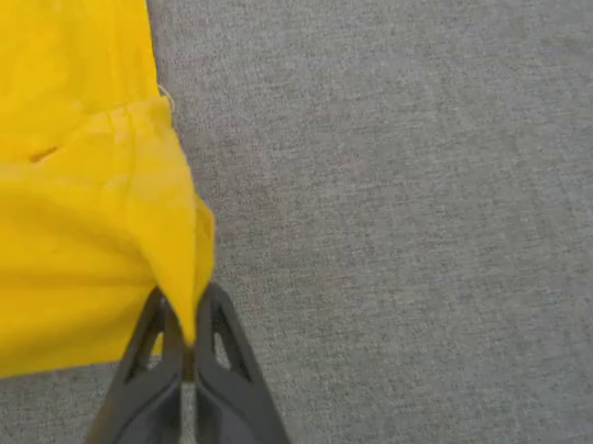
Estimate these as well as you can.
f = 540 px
From the viewpoint of this photo, point column 30, row 263 is 129 mm away.
The actual distance between point column 30, row 263 and point column 217, row 96 is close to 96 mm.
As for point column 536, row 99 and point column 59, row 28, the farther away is point column 536, row 99.
Relative to the camera, point column 217, row 96 is deeper than point column 441, row 440 by 29 mm.
Point column 496, row 419 is at a depth of 172 mm.
